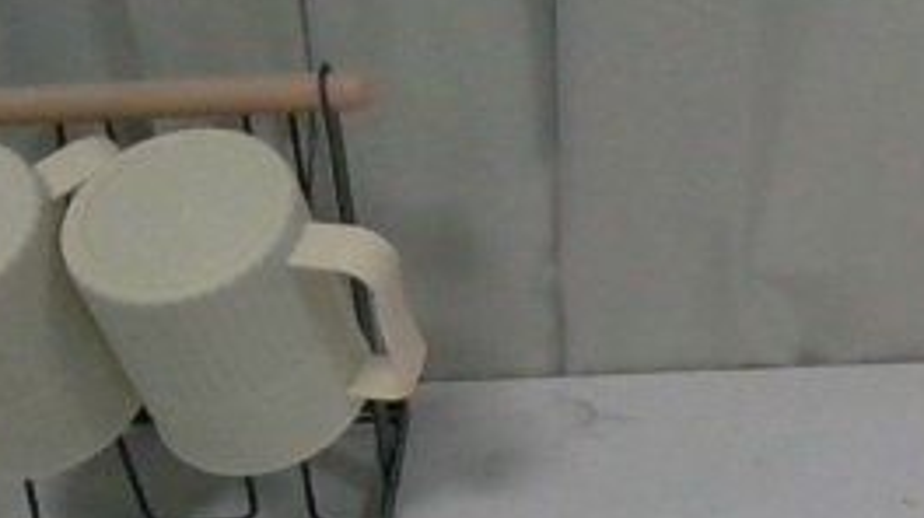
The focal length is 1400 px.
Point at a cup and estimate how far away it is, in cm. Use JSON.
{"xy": [211, 278], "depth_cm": 42.1}
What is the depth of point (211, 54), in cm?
53.0
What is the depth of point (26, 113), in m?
0.48
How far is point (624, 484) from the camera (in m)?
0.58
